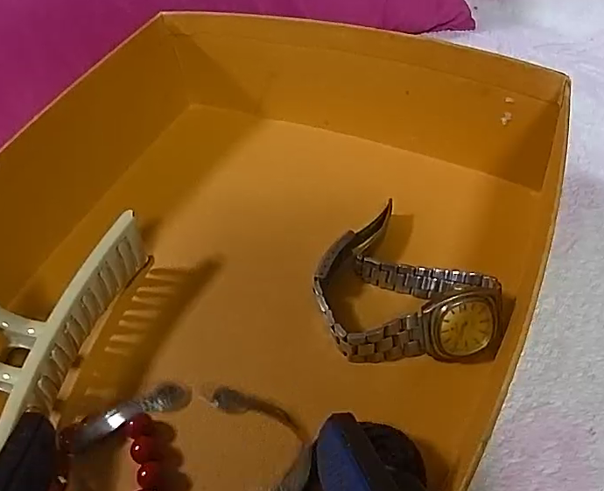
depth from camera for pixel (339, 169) 9.5 in
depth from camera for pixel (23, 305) 8.3 in
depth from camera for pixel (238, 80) 10.4 in
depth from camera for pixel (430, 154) 9.6 in
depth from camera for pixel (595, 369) 6.7 in
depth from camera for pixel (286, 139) 10.2 in
